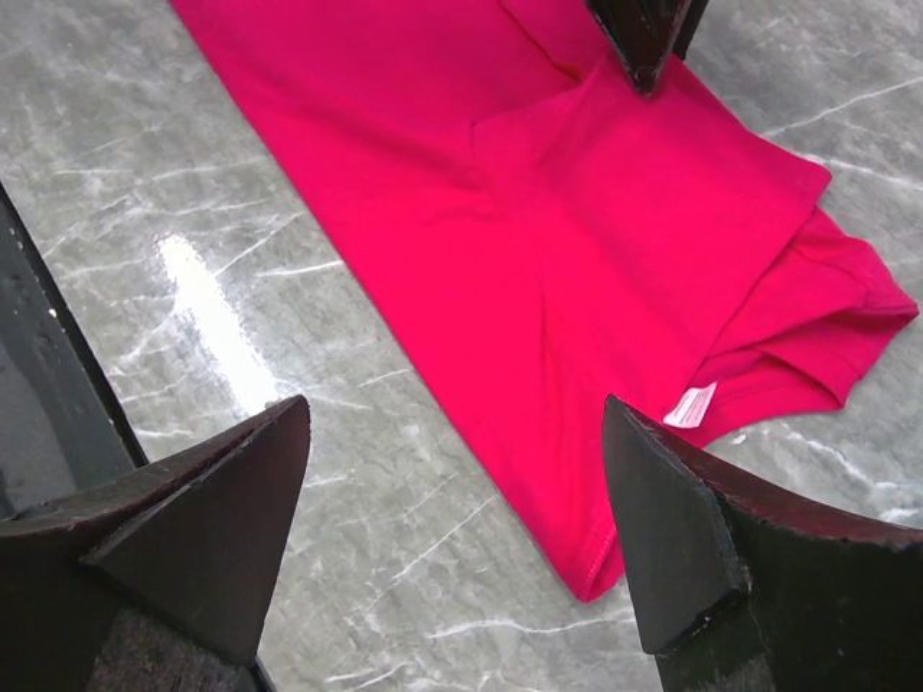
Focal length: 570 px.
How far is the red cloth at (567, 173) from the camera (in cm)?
36.3
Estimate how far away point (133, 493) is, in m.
0.083
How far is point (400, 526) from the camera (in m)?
0.307
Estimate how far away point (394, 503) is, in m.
0.310
